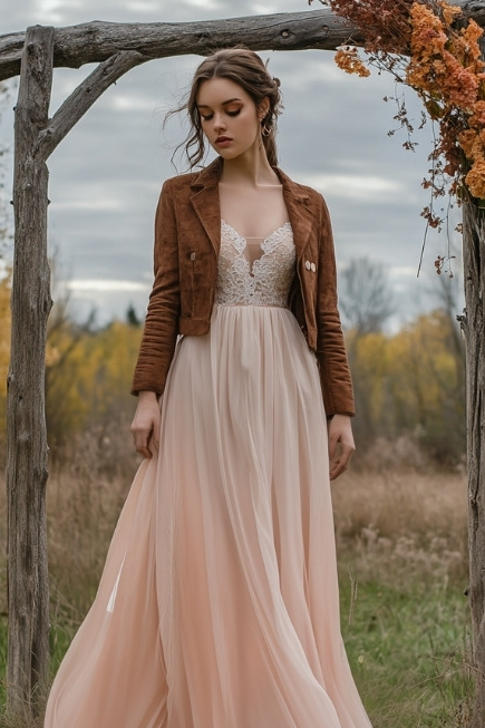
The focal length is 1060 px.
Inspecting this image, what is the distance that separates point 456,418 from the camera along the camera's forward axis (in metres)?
15.7

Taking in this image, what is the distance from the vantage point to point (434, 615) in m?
6.29

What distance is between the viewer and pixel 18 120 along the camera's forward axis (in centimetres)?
425

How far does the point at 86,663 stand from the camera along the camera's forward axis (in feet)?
11.4

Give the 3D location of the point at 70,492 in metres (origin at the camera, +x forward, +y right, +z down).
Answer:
(6.43, -1.05, 0.78)

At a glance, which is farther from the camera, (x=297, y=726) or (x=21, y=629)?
(x=21, y=629)

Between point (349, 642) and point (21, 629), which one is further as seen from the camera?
point (349, 642)

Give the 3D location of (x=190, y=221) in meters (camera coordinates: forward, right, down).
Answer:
(3.51, -0.17, -0.47)

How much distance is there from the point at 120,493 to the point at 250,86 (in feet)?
12.4

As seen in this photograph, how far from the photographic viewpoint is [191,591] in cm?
336

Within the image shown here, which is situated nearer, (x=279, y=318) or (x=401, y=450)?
(x=279, y=318)

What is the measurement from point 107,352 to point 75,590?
1716cm

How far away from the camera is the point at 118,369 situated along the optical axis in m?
20.7

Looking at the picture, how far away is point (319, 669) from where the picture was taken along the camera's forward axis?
337 cm

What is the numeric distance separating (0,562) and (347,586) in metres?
2.04

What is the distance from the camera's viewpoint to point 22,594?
165 inches

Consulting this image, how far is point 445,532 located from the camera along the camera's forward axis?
301 inches

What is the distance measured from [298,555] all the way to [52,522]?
119 inches

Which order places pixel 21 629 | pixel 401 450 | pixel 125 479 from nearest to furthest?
1. pixel 21 629
2. pixel 125 479
3. pixel 401 450

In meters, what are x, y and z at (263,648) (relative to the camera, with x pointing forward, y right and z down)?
(3.26, 0.07, 0.88)

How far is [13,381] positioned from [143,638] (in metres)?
1.27

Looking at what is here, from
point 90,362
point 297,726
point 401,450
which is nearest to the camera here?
point 297,726

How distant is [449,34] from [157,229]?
128 centimetres
